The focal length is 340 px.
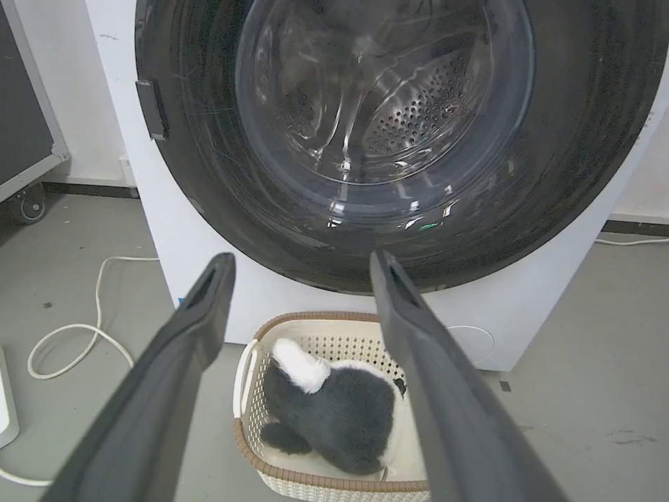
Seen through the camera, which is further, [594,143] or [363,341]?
[363,341]

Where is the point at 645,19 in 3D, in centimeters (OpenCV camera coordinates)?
(25.1, -18.6, 26.6)

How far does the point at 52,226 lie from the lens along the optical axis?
0.977 metres

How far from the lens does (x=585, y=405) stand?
61.8 cm

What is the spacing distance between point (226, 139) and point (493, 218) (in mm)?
318

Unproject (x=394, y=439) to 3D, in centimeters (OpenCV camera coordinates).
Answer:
(7.9, 25.1, 45.8)

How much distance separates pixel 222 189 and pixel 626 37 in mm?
414

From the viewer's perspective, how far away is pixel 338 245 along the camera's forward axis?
432mm

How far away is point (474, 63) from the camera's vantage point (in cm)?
36.3

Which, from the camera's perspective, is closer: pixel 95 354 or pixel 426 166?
pixel 426 166

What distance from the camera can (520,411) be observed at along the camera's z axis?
0.604m

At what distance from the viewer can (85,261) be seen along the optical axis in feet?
2.796

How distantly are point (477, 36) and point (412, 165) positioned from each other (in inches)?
6.00

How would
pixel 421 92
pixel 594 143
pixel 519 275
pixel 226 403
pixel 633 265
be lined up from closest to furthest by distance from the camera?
pixel 594 143 < pixel 421 92 < pixel 519 275 < pixel 226 403 < pixel 633 265

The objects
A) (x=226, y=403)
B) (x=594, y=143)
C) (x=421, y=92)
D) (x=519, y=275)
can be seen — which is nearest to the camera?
(x=594, y=143)

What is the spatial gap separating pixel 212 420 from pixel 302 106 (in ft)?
1.670

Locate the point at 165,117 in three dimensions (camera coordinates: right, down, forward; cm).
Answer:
(-18.3, -14.4, 35.0)

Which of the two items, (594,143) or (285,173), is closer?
(594,143)

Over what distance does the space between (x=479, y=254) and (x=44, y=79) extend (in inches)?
47.91

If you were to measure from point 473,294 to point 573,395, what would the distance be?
1.067 feet

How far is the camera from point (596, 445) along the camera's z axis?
22.21 inches

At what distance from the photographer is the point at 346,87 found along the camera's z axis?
388 millimetres

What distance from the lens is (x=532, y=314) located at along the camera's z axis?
53.2 centimetres
